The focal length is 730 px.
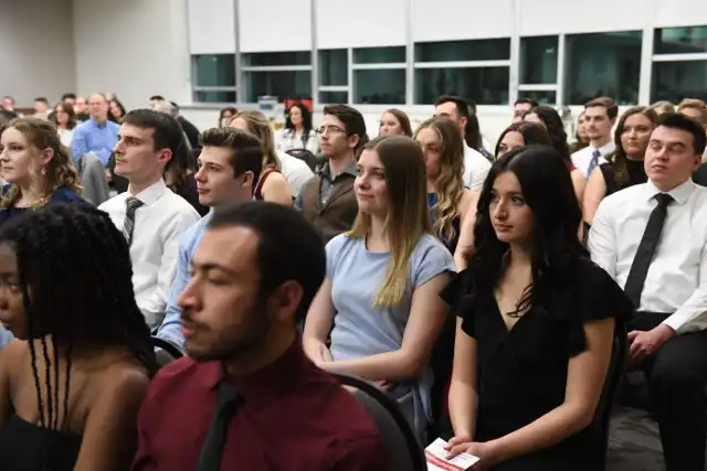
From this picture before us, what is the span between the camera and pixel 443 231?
3.26m

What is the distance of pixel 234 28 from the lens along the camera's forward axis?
11.6 m

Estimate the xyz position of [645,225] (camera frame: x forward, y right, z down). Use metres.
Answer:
(2.92, 1.17, -0.04)

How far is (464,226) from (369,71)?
756 cm

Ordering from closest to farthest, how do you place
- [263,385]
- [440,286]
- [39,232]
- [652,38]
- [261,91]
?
[263,385] < [39,232] < [440,286] < [652,38] < [261,91]

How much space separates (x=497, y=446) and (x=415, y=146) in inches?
39.8

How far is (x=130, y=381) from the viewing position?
1.34m

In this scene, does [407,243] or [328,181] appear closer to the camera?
[407,243]

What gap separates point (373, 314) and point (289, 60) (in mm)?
9432

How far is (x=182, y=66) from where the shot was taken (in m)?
12.4

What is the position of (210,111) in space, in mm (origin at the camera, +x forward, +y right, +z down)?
(12094, -2371, -2051)

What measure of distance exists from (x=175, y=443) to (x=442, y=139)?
2.53m

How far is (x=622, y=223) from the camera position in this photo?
299 cm

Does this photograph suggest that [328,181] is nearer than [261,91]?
Yes

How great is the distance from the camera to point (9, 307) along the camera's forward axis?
139cm

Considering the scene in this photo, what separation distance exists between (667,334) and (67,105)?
8.02 meters

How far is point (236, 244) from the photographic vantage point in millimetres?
1163

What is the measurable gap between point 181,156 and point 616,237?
187cm

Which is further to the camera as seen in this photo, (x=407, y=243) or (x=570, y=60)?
(x=570, y=60)

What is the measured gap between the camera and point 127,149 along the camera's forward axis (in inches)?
114

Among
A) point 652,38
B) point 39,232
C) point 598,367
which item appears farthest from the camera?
point 652,38

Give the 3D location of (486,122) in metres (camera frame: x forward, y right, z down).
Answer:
(8.88, 1.62, -1.37)

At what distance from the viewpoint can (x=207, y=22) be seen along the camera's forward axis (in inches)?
474
